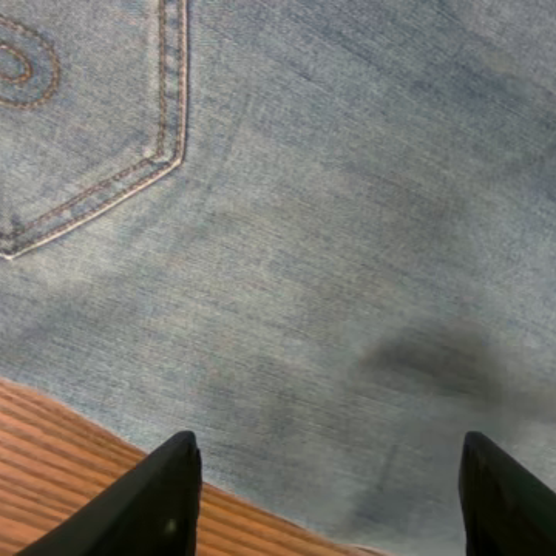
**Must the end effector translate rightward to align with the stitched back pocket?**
no

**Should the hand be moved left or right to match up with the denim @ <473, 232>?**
Looks like right.

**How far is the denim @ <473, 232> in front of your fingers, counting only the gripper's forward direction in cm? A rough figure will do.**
13 cm forward.

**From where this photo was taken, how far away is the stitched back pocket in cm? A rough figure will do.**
16 cm.

